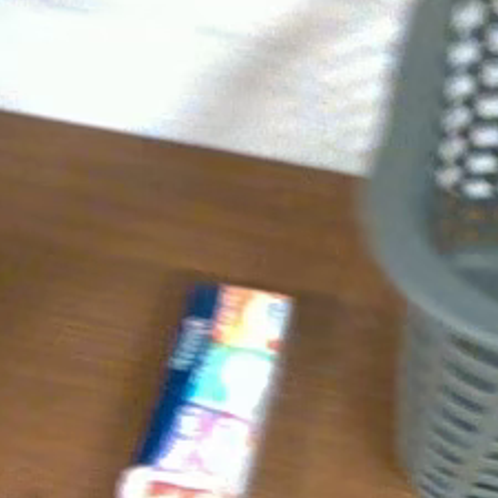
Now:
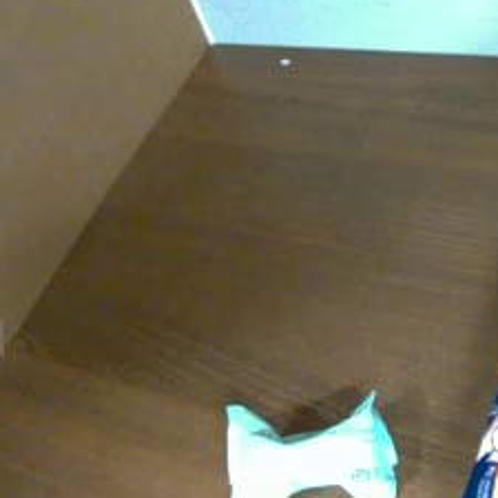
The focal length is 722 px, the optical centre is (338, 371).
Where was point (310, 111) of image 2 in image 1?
out of view
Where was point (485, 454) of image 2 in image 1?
out of view
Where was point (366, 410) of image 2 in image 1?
out of view
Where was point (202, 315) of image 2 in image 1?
out of view
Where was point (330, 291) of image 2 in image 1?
out of view
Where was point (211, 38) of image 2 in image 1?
out of view
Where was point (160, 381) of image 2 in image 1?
out of view
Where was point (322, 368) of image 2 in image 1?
out of view
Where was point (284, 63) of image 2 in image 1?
out of view
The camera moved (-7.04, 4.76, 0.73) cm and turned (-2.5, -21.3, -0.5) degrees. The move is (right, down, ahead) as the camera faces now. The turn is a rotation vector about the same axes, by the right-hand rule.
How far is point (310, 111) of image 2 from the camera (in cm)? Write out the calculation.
Match in image 1: out of view, so can't triangulate
Depth by eye ~ 71.9 cm
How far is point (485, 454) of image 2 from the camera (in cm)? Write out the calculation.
Match in image 1: out of view, so can't triangulate
Depth by eye ~ 42.9 cm
